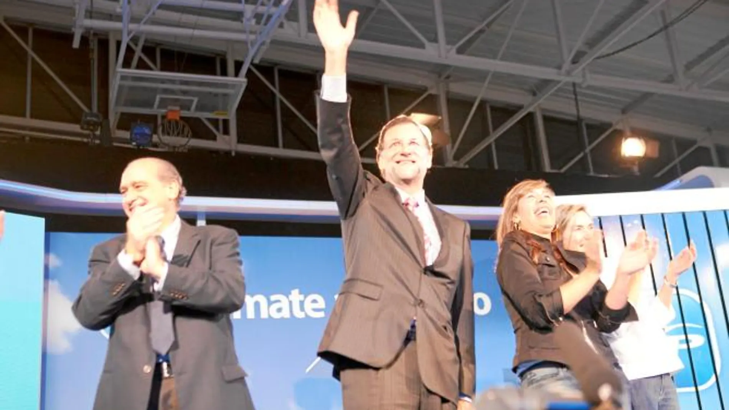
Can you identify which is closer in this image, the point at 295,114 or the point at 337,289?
the point at 337,289

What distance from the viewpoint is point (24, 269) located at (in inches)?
97.4

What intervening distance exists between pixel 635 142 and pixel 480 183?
2923 millimetres

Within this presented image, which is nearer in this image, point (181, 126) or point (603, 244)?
point (603, 244)

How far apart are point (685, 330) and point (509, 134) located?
8.82 metres

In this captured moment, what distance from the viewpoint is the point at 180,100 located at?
8.21m

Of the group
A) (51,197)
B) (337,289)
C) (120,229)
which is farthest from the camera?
(120,229)

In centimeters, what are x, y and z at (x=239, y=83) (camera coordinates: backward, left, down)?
(-801, 113, -110)

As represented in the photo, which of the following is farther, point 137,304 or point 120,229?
point 120,229

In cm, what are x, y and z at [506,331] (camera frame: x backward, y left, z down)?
(-312, -50, 45)

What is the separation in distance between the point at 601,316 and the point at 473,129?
916cm

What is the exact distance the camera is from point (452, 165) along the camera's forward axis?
1118 centimetres

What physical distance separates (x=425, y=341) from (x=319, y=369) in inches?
34.8

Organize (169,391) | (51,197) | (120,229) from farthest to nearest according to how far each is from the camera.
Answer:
(120,229), (51,197), (169,391)

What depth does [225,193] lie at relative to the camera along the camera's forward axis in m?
7.03

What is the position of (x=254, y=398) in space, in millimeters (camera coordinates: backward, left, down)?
(-2789, 345, 610)

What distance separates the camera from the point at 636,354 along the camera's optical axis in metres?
2.83

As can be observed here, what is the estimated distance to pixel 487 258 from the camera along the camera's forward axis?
3.22 metres

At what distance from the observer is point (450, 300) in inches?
88.0

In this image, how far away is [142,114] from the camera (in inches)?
376

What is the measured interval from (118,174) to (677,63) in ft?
20.3

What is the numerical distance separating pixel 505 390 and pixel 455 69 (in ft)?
34.6

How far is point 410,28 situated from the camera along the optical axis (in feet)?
29.0
